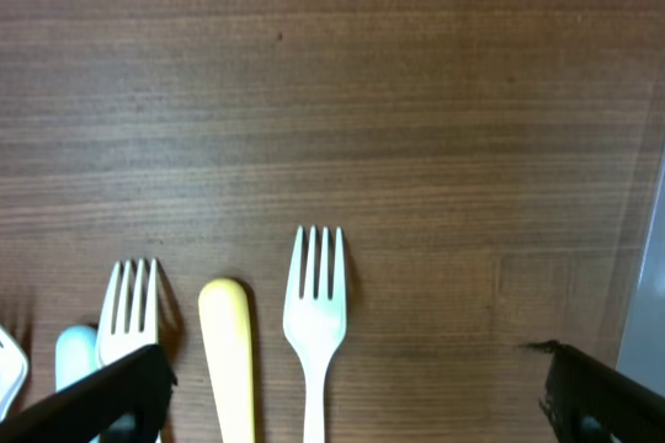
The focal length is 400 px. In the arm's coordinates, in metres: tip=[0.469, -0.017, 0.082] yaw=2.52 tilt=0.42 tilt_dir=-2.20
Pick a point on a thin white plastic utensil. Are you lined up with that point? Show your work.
Thin white plastic utensil: at (315, 314)
Where the gripper would land: (357, 287)
Offset right in the picture ≈ -0.018 m
Offset up in the picture ≈ -0.012 m
Picture right, in the arm's axes = (cos(yaw), sin(yaw)) = (cos(2.52), sin(2.52)) = (-0.813, 0.582)
Picture up, in the arm's axes = (-sin(yaw), cos(yaw)) = (-0.582, -0.813)
Move = offset right × picture right + offset up × picture up = -0.018 × (-0.813, 0.582) + (-0.012) × (-0.582, -0.813) = (0.022, -0.001) m
Goal = tip + move = (0.469, -0.017) + (0.022, -0.001) = (0.491, -0.018) m
Distance to move = √(0.022² + (-0.001)²) = 0.022 m
Lined up (within 0.02 m)? 0.022 ≥ 0.02, so no
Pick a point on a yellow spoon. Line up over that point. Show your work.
Yellow spoon: at (222, 295)
Where the gripper would land: (357, 287)
Offset right in the picture ≈ -0.061 m
Offset up in the picture ≈ -0.004 m
Picture right, in the arm's axes = (cos(yaw), sin(yaw)) = (cos(2.52), sin(2.52)) = (-0.813, 0.582)
Picture up, in the arm's axes = (-sin(yaw), cos(yaw)) = (-0.582, -0.813)
Move = offset right × picture right + offset up × picture up = -0.061 × (-0.813, 0.582) + (-0.004) × (-0.582, -0.813) = (0.052, -0.032) m
Goal = tip + move = (0.469, -0.017) + (0.052, -0.032) = (0.521, -0.049) m
Distance to move = √(0.052² + (-0.032)²) = 0.061 m
Lined up to begin with (within 0.02 m)? 0.061 ≥ 0.02, so no
